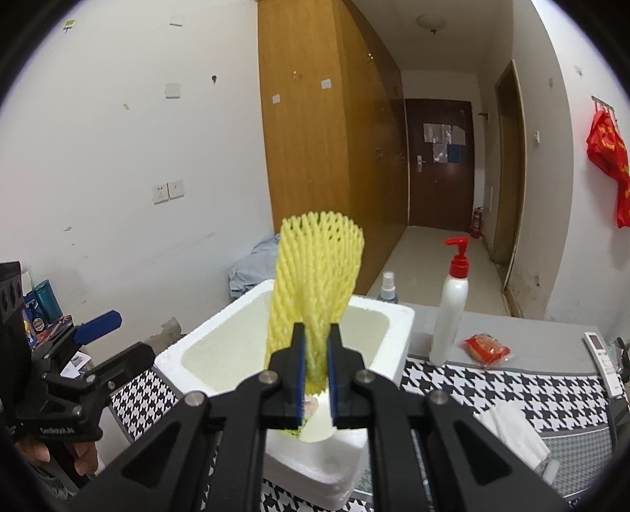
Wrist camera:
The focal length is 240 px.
| closest between the spot at pixel (405, 124) and the spot at pixel (338, 205) | spot at pixel (338, 205) |
| foreground pick, the spot at pixel (251, 143) vs the spot at pixel (430, 261) | spot at pixel (251, 143) |
| the spot at pixel (243, 263) camera depth (feet) | 5 |
| the spot at pixel (402, 94) observed depth (feet) | 9 |
| Distance (the spot at pixel (405, 124), the spot at pixel (430, 261)) (feet) | 7 |
| measured depth of the spot at pixel (291, 128) (feet) | 4 |
